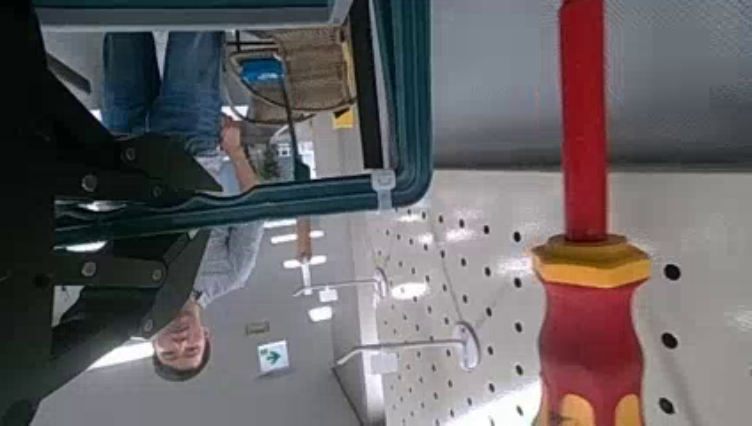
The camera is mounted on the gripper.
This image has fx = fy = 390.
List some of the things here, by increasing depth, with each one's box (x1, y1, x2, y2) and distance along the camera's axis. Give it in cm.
red yellow screwdriver: [534, 0, 651, 426]; 8.7 cm
metal pegboard hook: [335, 321, 481, 371]; 29.7 cm
metal pegboard hook: [293, 268, 388, 300]; 46.4 cm
wicker chair: [227, 28, 355, 128]; 192.1 cm
green exit sign: [257, 341, 289, 375]; 334.3 cm

